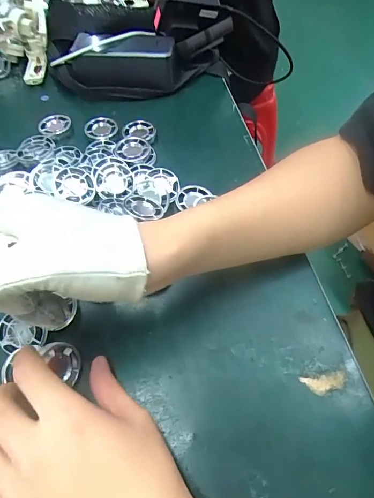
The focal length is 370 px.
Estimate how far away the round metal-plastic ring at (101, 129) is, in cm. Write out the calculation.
Endpoints: (84, 128), (118, 128)
Physical size ≈ 4.1 cm
Size in the image = 118 − 84 = 34 px
Distance from the camera = focal length × physical size ÷ size in the image = 370 × 4.1 ÷ 34 = 44.6 cm
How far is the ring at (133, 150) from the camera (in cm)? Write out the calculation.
Endpoints: (114, 150), (151, 150)
Physical size ≈ 4.1 cm
Size in the image = 151 − 114 = 37 px
Distance from the camera = focal length × physical size ÷ size in the image = 370 × 4.1 ÷ 37 = 41.0 cm
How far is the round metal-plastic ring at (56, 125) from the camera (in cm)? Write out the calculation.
Endpoints: (37, 128), (71, 121)
Physical size ≈ 4.2 cm
Size in the image = √((71 − 37)² + (128 − 121)²) = 35 px
Distance from the camera = focal length × physical size ÷ size in the image = 370 × 4.2 ÷ 35 = 44.4 cm
